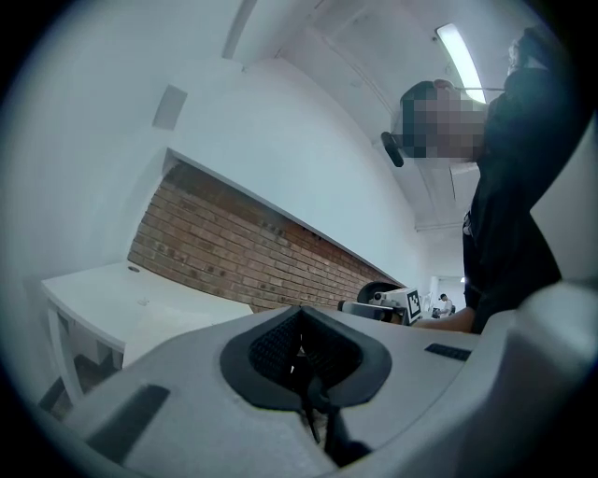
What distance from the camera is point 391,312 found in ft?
0.732

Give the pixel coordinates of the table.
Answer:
(103, 289)

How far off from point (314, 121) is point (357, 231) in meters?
1.154

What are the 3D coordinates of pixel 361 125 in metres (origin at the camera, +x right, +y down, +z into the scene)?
(0.852, -1.514, 1.545)

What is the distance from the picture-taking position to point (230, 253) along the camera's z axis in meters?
0.848

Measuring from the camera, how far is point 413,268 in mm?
2408

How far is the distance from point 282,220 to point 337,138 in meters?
1.077

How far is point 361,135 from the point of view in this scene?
1.570 metres

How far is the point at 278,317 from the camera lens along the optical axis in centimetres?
9.0

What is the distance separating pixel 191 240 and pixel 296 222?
718 mm

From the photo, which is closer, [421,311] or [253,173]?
[421,311]

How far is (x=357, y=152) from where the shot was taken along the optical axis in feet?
4.813

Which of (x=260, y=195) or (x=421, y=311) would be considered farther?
(x=260, y=195)

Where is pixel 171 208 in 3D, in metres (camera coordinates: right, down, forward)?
(-0.756, -0.163, 0.663)

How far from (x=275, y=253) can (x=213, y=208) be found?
0.521 metres

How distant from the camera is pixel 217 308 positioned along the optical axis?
0.625 metres

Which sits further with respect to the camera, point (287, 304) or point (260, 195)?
point (287, 304)

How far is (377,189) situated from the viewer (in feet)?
5.471
